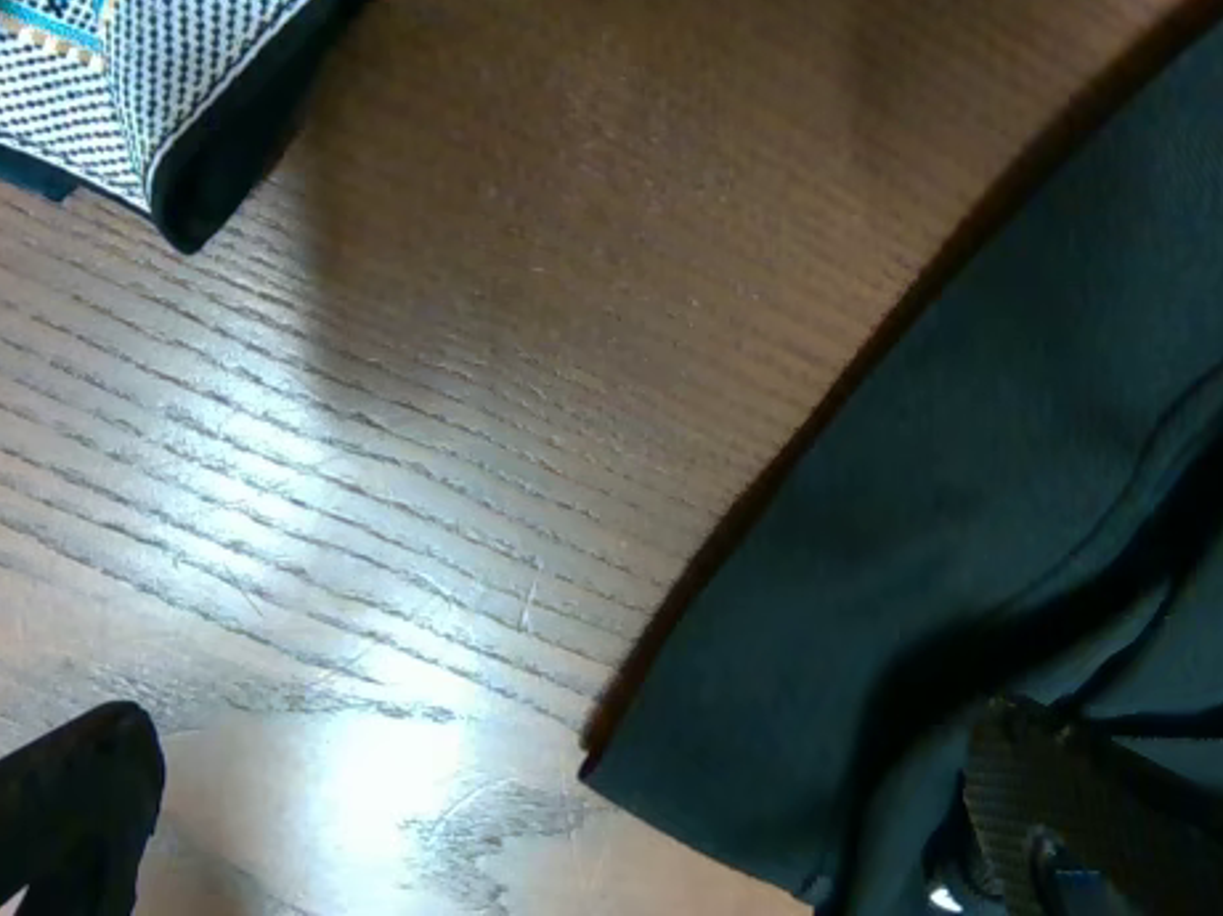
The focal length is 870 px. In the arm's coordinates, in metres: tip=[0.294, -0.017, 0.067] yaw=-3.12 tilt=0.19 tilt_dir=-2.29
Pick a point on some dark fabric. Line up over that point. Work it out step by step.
Dark fabric: at (1004, 542)
Spot straight below the gripper: (509, 485)
Error right in the picture ≈ 0.104 m
Error up in the picture ≈ -0.014 m
Picture right, in the arm's axes = (cos(yaw), sin(yaw)) = (cos(-3.12), sin(-3.12)) = (-1.000, -0.022)
Picture up, in the arm's axes = (-sin(yaw), cos(yaw)) = (0.022, -1.000)
Move = error right × picture right + error up × picture up = 0.104 × (-1.000, -0.022) + (-0.014) × (0.022, -1.000) = (-0.104, 0.012) m
New position = tip + move = (0.294, -0.017) + (-0.104, 0.012) = (0.190, -0.005) m
Length of the move = √((-0.104)² + 0.012²) = 0.105 m
Lined up to begin with (within 0.02 m)? 0.105 ≥ 0.02, so no
